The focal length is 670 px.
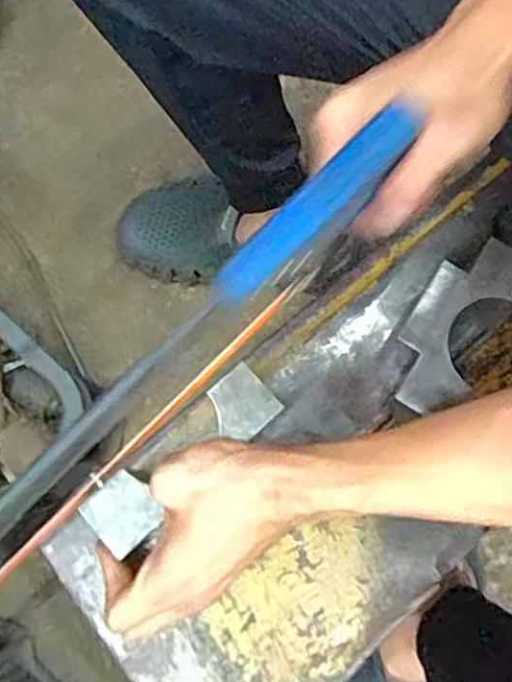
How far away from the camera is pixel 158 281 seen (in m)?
0.824

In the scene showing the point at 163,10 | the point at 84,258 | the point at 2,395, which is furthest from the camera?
the point at 84,258

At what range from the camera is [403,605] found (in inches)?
17.82

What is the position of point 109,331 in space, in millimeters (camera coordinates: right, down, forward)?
(-174, -14, 821)

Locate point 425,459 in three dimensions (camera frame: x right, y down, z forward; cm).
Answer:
(8.0, 5.5, 32.0)

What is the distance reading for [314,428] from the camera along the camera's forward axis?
1.568 feet

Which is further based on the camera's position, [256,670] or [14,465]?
[14,465]

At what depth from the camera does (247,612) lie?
45.8 cm

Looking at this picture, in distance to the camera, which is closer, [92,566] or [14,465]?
[92,566]

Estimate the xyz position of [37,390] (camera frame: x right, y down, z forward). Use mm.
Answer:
(-236, 52, 757)

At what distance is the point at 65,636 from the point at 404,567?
44.6 centimetres

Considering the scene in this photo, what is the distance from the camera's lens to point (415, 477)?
0.322 metres

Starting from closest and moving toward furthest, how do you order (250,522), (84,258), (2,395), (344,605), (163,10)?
1. (250,522)
2. (163,10)
3. (344,605)
4. (2,395)
5. (84,258)

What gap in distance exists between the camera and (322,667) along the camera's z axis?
1.470 feet

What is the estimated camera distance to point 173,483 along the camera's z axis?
0.370m

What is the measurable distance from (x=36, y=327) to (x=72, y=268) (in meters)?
0.084

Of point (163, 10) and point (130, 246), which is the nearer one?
point (163, 10)

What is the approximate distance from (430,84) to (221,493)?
22.8 centimetres

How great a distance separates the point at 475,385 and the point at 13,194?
636 millimetres

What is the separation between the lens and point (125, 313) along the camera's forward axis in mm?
827

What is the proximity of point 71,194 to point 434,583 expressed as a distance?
2.121ft

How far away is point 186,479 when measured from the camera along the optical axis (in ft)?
1.210

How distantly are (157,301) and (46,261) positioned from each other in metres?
0.147
